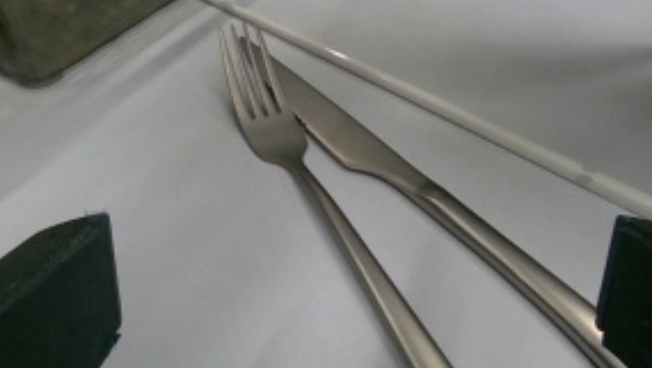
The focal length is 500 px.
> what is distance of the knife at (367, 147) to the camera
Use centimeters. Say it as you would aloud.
twenty centimetres
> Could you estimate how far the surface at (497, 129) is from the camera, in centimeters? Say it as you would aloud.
twenty-three centimetres
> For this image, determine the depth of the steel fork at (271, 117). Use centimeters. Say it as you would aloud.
twenty-one centimetres
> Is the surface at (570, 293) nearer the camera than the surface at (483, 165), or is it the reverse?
the surface at (570, 293)
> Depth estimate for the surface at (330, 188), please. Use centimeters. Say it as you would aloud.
nineteen centimetres
